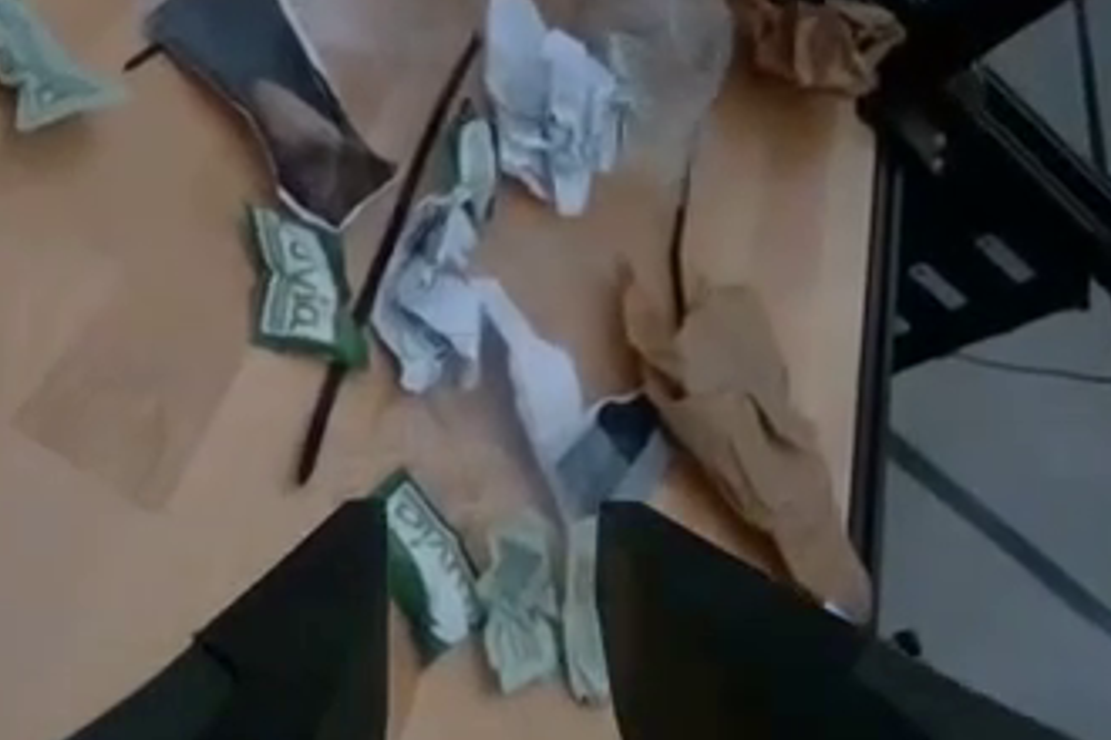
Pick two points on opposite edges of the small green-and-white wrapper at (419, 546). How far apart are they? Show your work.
Real span ≈ 5.2 cm
Edge pixels: (395, 472), (452, 645)
Span in the image = √((452 − 395)² + (645 − 472)²) = 182 px
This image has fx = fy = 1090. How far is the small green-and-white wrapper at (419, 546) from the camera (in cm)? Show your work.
Distance from the camera = focal length × real span / span in the image = 1090 × 5.2 / 182 = 31.1 cm
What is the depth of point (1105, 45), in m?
3.222
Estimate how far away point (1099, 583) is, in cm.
209.7
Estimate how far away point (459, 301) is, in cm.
34.7
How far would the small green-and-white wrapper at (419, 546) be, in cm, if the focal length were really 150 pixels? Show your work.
Distance from the camera = focal length × real span / span in the image = 150 × 5.2 / 182 = 4.3 cm
